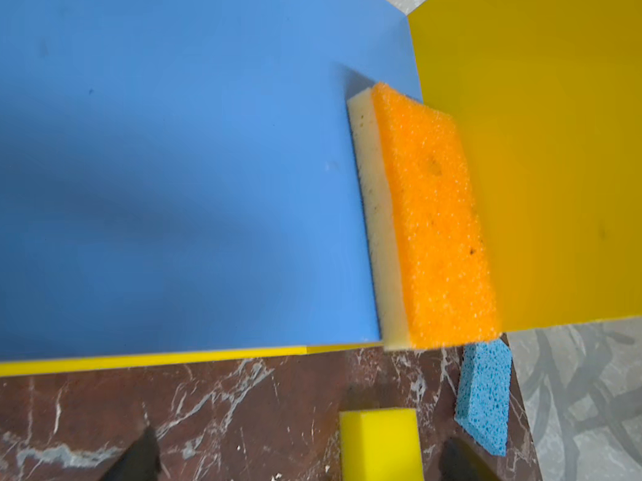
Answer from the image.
> From the camera's view, to sweep the thick yellow sponge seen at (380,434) away from the gripper, do you sweep to the right?
[A] yes [B] no
A
> Is the statement 'the thick yellow sponge is to the left of the gripper, as the camera sees it' false or true?
[A] true [B] false
B
